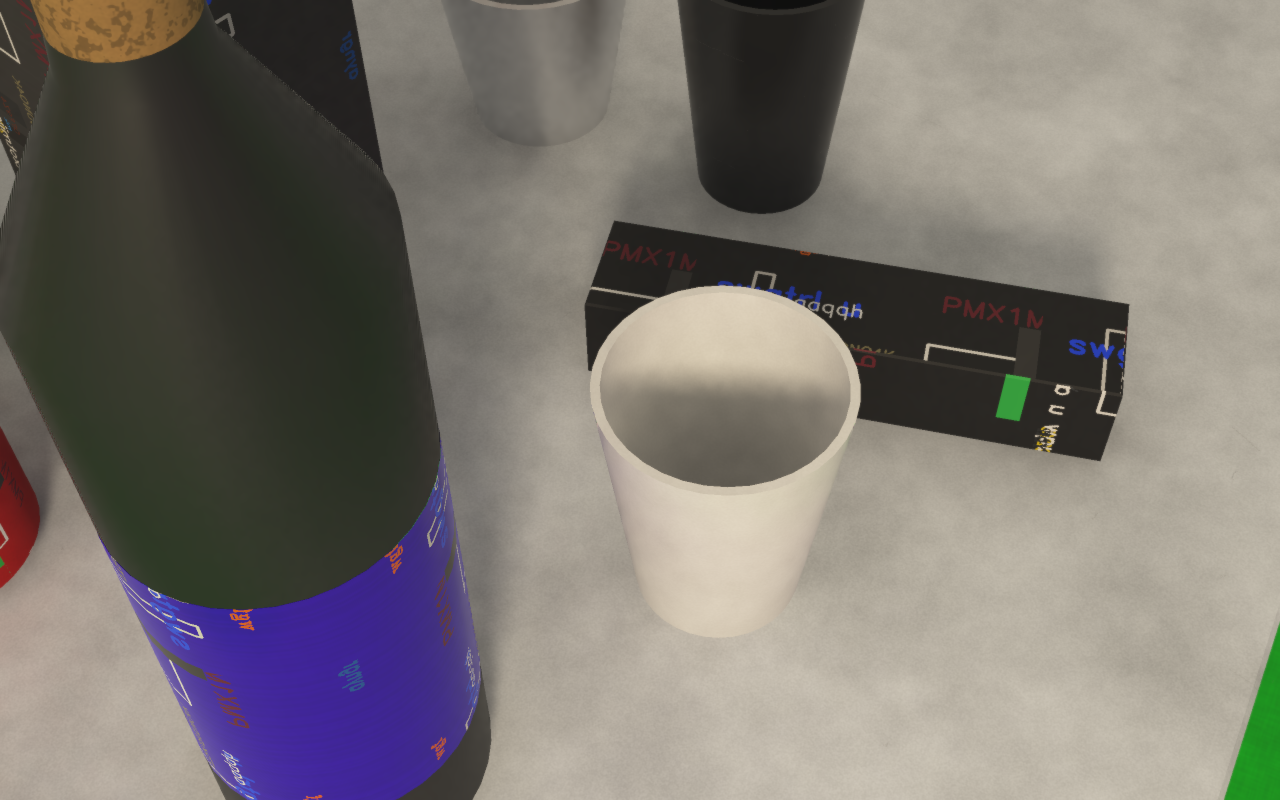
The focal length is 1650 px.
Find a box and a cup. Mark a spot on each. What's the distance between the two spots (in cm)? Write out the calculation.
Box: pixel (906, 335), depth ≈ 59.1 cm
Cup: pixel (722, 425), depth ≈ 56.4 cm
Offset in the image plane ≈ 7.5 cm
Depth offset = 59.1 − 56.4 = 2.7 cm
Distance = √(offset in the image plane² + depth offset²) = √(7.5² + 2.7²) = 8.0 cm
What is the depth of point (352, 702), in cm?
43.2
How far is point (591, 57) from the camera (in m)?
0.677
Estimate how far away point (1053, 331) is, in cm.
59.2
